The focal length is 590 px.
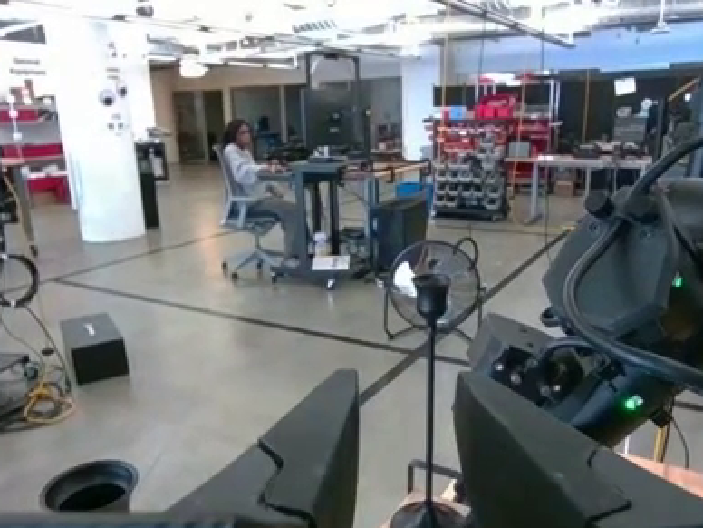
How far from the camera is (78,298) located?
4.124 metres

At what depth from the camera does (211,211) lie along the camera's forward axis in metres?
6.147

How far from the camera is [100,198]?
5403 millimetres

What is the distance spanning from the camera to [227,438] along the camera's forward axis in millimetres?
2414

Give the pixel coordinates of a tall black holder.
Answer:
[432,412]

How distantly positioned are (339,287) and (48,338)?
192.5 centimetres

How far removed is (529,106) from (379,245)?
2.196 meters

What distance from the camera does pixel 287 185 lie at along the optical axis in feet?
14.108

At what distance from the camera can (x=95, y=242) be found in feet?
18.132

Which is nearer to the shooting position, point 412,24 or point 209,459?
point 209,459

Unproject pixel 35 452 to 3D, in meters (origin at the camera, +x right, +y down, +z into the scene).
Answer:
(-1.292, 0.770, 2.354)

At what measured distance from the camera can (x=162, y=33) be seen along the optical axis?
5.463 metres

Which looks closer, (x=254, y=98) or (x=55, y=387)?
(x=55, y=387)

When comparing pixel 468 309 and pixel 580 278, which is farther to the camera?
pixel 468 309

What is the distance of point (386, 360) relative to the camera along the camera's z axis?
10.160ft

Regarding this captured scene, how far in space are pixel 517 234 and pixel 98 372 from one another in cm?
382.2

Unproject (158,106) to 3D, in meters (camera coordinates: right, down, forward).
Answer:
(-1.894, -1.541, 5.832)

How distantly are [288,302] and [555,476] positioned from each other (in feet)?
13.080
